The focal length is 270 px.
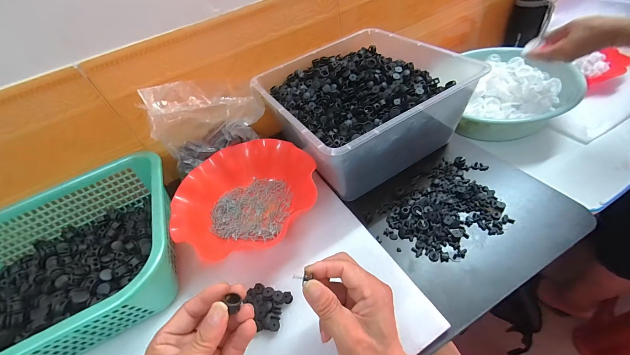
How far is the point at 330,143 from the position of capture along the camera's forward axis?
426 mm

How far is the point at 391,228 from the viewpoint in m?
0.408

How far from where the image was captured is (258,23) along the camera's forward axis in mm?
488

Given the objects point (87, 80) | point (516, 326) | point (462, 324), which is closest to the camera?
point (462, 324)

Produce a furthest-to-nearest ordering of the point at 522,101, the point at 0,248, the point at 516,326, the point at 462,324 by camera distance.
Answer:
1. the point at 516,326
2. the point at 522,101
3. the point at 0,248
4. the point at 462,324

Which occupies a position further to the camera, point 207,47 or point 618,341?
point 618,341

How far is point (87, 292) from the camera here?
13.15 inches

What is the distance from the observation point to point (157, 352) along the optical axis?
0.229 meters

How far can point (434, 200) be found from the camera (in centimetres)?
42.3

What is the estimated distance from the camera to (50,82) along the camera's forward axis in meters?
0.397

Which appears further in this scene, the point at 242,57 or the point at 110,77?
the point at 242,57

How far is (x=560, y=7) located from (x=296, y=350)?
3.670 ft

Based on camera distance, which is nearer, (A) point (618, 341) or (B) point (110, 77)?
(B) point (110, 77)

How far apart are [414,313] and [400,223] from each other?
130 mm

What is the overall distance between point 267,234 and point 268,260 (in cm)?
4.0

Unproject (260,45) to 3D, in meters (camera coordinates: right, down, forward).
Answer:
(-0.103, -0.248, 0.510)

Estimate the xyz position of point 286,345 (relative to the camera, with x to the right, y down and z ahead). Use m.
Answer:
(-0.034, 0.198, 0.321)

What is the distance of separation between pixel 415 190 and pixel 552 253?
187 millimetres

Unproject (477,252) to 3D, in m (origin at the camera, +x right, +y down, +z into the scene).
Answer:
(0.217, 0.101, 0.363)

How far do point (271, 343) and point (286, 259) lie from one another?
4.25 inches

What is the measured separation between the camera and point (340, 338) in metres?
0.238

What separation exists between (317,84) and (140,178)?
37.2 cm

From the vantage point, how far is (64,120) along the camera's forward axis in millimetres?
438
